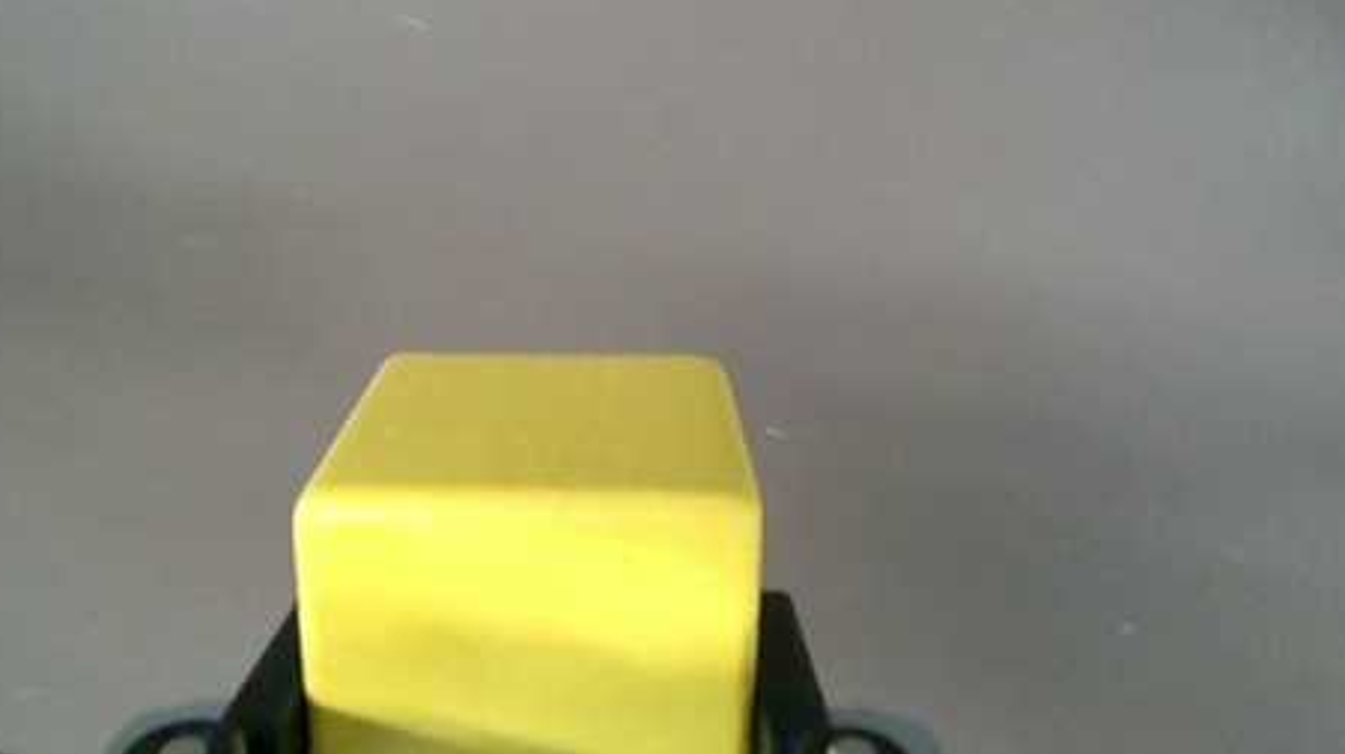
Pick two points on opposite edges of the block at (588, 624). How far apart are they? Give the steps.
Real span: about 4.9 cm
Edge pixels: (302, 624), (756, 624)
Span in the image = 756 - 302 = 454 px
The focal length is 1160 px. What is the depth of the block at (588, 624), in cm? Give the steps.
Depth = focal length * real span / span in the image = 1160 * 4.9 / 454 = 12.5 cm
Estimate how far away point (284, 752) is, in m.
0.126
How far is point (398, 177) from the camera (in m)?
0.345
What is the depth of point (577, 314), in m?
0.351
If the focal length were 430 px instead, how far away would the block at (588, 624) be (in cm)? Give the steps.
Depth = focal length * real span / span in the image = 430 * 4.9 / 454 = 4.6 cm
